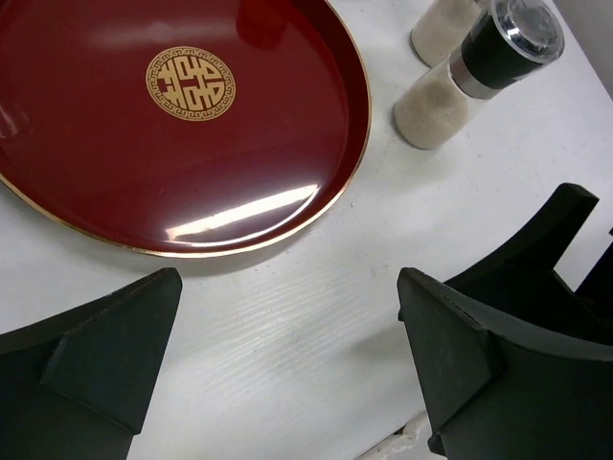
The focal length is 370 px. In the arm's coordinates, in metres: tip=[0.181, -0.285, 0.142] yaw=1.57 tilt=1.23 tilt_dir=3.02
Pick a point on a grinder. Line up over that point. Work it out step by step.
Grinder: at (469, 77)
Spot straight below the gripper: (230, 315)
Error right in the picture ~ 0.155 m
Error up in the picture ~ 0.174 m
Picture right, in the arm's axes = (cos(yaw), sin(yaw)) = (cos(1.57), sin(1.57)) = (0.001, 1.000)
Picture up, in the arm's axes = (-sin(yaw), cos(yaw)) = (-1.000, 0.001)
Move = error right * picture right + error up * picture up = 0.155 * (0.001, 1.000) + 0.174 * (-1.000, 0.001) = (-0.174, 0.155) m
Target = tip + move = (0.181, -0.285) + (-0.174, 0.155) = (0.007, -0.130) m
Distance to move = sqrt((-0.174)**2 + 0.155**2) = 0.233 m
Lined up before the move (within 0.02 m)? 0.233 >= 0.02, so no
